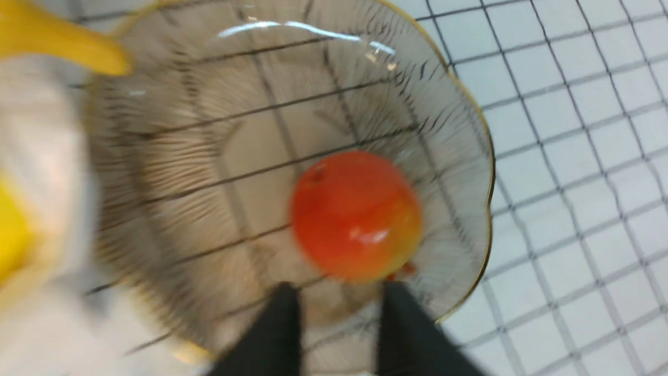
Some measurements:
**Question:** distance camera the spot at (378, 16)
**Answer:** around 331 mm

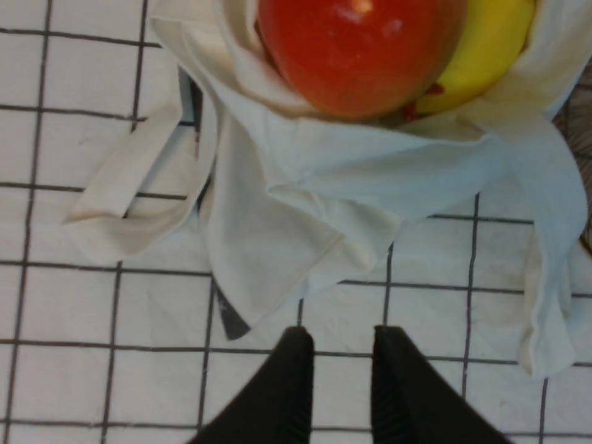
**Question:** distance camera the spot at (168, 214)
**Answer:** around 303 mm

